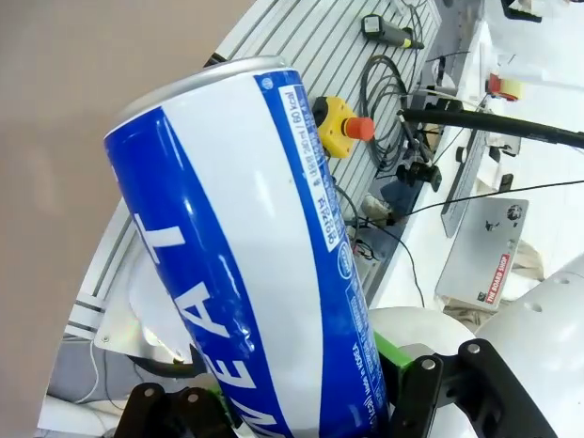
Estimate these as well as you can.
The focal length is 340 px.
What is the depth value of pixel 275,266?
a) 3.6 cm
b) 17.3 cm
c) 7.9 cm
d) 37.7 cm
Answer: c
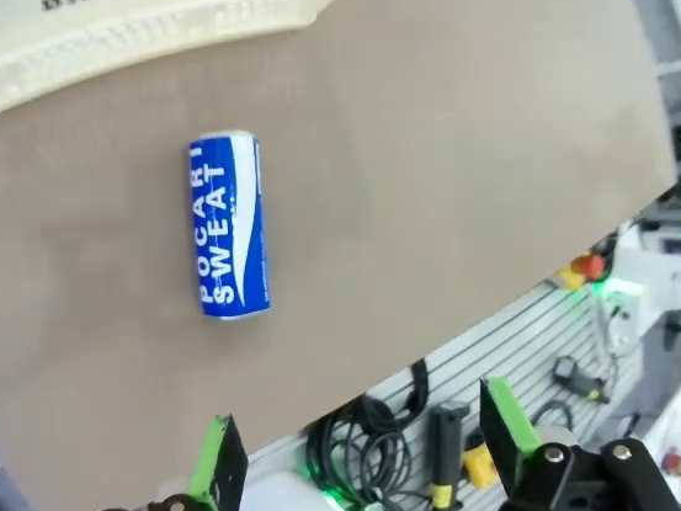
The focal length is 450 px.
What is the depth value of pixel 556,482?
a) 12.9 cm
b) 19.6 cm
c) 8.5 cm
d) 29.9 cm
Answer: c
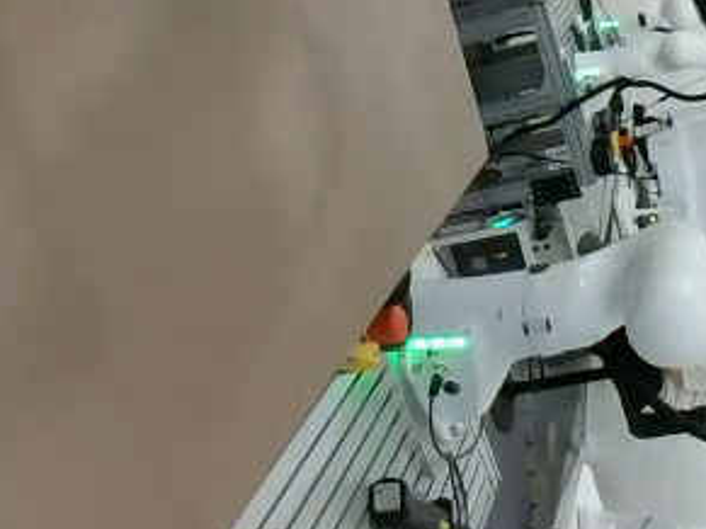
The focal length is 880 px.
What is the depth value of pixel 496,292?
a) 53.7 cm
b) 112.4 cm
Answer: b
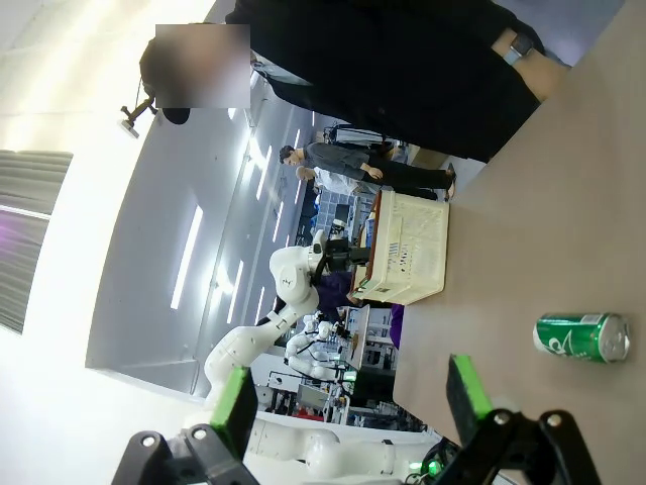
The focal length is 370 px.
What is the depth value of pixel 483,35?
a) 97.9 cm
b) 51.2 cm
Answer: b
